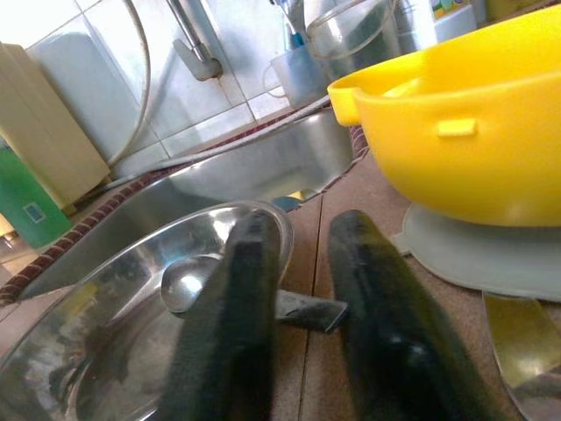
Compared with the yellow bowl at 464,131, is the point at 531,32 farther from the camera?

Yep.

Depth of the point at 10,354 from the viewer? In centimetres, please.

The point at 10,354 is at a depth of 15.8 cm.

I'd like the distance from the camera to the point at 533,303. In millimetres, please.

In this image, the depth of the point at 533,303 is roughly 103 mm.

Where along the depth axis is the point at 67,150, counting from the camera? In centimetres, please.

In this image, the depth of the point at 67,150 is roughly 60.7 cm.

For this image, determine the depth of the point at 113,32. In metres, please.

In this image, the depth of the point at 113,32 is roughly 0.595 m.

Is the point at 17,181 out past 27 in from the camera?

Nope.

